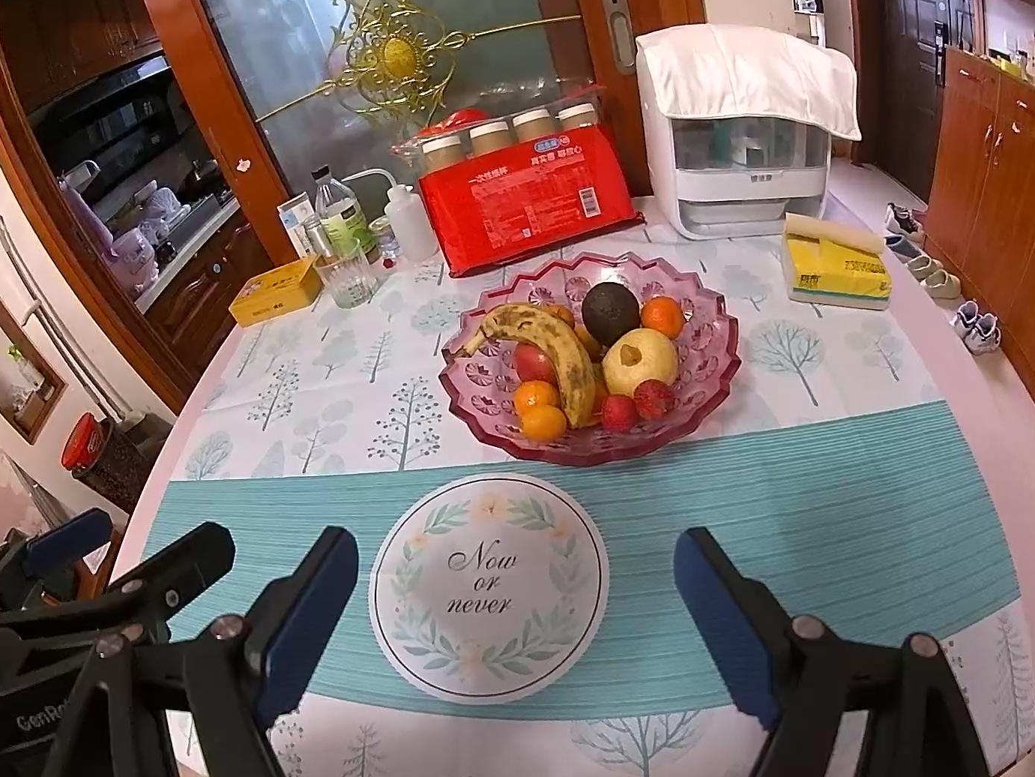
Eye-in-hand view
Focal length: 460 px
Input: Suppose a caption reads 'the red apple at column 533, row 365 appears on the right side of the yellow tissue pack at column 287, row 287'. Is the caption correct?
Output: yes
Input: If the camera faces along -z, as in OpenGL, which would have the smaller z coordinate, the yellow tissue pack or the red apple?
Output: the yellow tissue pack
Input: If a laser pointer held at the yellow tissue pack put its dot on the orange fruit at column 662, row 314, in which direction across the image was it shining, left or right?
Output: right
